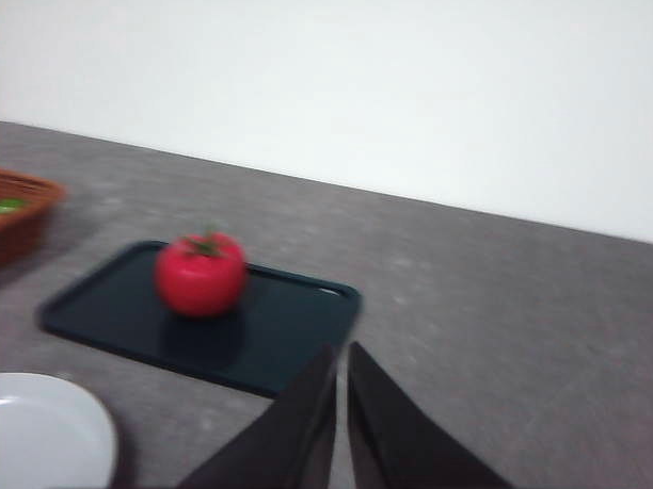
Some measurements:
From this vantage point, how far off is point (386,369) in centimetres? A rough figure will do.

Around 41 cm

From this vantage point, how far off is point (583,354) in centimetres? A rough figure will do.

Around 44 cm

From this vantage point, how far off is point (328,159) in centimetres? A rough figure will do.

Around 75 cm

From this vantage point, how far off is point (62,215) in centimetres? A rough figure will do.

Around 61 cm

From this vantage point, how far off is point (12,379) in centimetres? A rough figure will do.

Around 35 cm

From this vantage point, how far off is point (502,329) in centimetres? A rough figure will do.

Around 47 cm

Is point (272,258) less than 24 cm from the camera? Reply YES or NO.

NO

